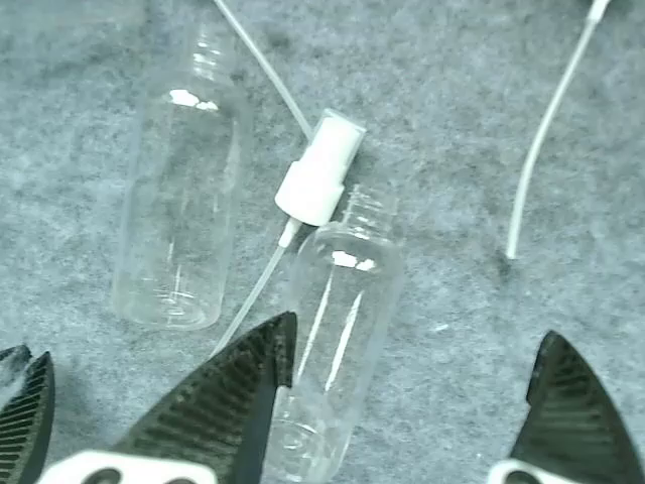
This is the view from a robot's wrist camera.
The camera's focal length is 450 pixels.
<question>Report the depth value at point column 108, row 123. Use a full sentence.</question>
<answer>The estimated depth of point column 108, row 123 from the camera is 19.9 cm.</answer>
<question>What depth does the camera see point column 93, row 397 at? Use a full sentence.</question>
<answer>The distance from the camera to point column 93, row 397 comes out to 21.5 cm.</answer>
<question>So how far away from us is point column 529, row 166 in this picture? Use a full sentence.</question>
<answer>In this image, the depth of point column 529, row 166 is roughly 17.9 cm.</answer>
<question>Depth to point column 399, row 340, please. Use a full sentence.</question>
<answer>Point column 399, row 340 appears at a camera distance of 19.4 cm.</answer>
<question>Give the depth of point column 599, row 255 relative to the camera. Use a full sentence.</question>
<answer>The distance from the camera to point column 599, row 255 is 18.0 cm.</answer>
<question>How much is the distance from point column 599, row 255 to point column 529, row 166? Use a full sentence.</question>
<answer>Between point column 599, row 255 and point column 529, row 166, the distance is 4.5 cm.</answer>
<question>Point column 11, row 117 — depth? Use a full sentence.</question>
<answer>Point column 11, row 117 has a depth from the camera of 20.4 cm.</answer>
